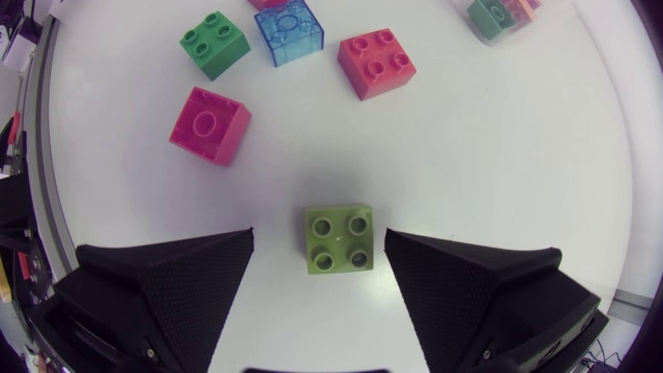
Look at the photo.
Question: At what distance from the camera does the magenta-red brick near (209, 124) appear? Round it.
Answer: 11 centimetres

Question: how far away is the lime duplo brick near (339, 237) from the camera in this shot
Round it.
Answer: 11 centimetres

Question: I'm checking: pixel (343, 280) further than 17 centimetres from the camera? (Y/N)
Answer: N

Question: depth of pixel (292, 320)
Round it.
Answer: 12 centimetres

Question: Depth reading at pixel (364, 273)? Round it.
Answer: 12 centimetres

